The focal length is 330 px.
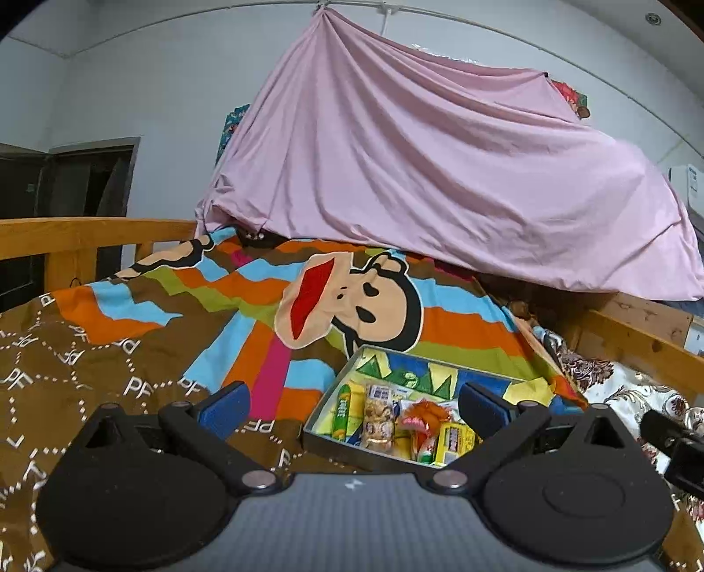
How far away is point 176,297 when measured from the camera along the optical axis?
48.6 centimetres

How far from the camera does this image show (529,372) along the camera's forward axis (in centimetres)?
57.1

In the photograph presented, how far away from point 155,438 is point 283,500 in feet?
0.176

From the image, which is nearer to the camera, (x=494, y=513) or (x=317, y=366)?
(x=494, y=513)

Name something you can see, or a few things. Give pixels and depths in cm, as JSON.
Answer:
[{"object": "green stick pack", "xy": [342, 409], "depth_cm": 42.0}, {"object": "striped monkey-print blanket", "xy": [220, 308], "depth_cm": 51.5}, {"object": "shallow box", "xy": [328, 445], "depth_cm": 34.1}]

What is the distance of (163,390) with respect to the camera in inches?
12.25

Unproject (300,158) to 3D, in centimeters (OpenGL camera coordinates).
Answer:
(-17.1, 46.7, -95.1)

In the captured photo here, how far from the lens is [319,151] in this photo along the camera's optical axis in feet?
3.074

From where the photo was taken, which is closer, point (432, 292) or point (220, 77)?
point (432, 292)

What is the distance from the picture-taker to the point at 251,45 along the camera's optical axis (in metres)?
1.011

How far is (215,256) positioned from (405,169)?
0.568 m

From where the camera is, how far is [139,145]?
1.138 m

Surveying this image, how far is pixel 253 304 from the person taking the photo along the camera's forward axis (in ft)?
1.876

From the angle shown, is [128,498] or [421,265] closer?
[128,498]

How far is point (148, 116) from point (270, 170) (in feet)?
2.847

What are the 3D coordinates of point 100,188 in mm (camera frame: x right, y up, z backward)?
(-1342, 614, -1244)

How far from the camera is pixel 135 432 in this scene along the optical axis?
6.9 centimetres

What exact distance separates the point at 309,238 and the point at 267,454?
0.651m
